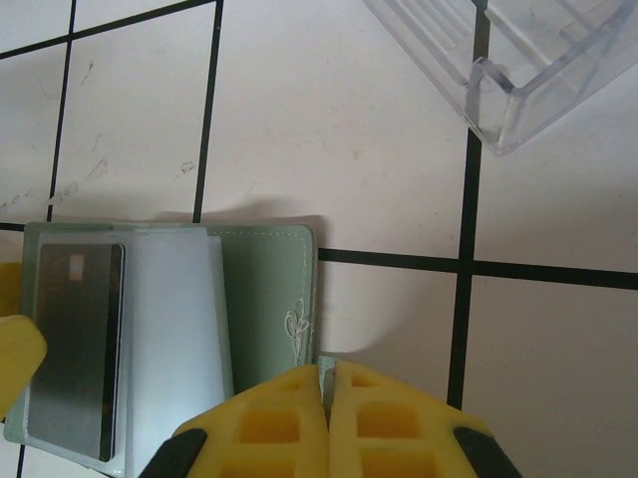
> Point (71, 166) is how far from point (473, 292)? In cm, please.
approx 19.2cm
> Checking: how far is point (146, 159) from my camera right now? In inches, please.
It's about 6.6in away.
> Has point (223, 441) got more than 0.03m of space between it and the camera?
Yep.
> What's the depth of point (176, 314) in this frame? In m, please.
About 0.138m from the camera.
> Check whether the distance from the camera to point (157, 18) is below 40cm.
Yep.
